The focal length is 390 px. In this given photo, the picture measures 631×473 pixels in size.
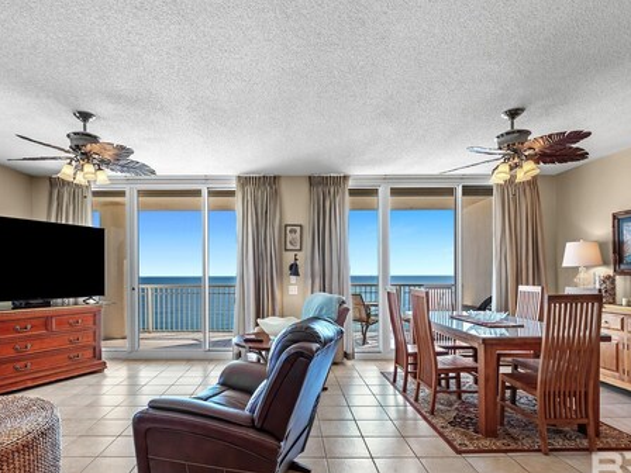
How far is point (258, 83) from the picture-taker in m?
2.76

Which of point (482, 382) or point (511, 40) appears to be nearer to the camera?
point (511, 40)

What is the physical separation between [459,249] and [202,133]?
389cm

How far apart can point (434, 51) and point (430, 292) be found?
3.28m

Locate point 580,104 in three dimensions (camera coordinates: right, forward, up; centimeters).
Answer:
(210, 335, 105)

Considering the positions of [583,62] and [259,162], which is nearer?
[583,62]

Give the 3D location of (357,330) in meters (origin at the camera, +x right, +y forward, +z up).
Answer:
(0.76, 7.50, -1.79)

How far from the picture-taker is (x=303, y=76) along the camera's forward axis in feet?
8.80

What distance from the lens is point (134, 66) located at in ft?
8.01

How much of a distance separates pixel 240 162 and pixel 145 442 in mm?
3517

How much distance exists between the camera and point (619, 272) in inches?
188

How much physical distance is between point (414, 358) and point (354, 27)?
3379 millimetres

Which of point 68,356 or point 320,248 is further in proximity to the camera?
point 320,248

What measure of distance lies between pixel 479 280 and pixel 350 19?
5217mm

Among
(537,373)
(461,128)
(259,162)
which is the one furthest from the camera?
(259,162)

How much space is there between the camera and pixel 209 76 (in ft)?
8.64

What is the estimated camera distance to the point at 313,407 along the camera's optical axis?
7.83 ft

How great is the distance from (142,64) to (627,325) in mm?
4845

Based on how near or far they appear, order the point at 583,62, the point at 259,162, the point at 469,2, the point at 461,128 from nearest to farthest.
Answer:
the point at 469,2, the point at 583,62, the point at 461,128, the point at 259,162

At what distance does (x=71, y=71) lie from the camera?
2.44 m

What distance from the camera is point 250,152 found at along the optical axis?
443 cm

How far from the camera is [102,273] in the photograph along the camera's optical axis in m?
4.99

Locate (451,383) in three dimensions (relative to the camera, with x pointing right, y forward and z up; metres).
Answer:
(1.52, 4.55, -1.68)
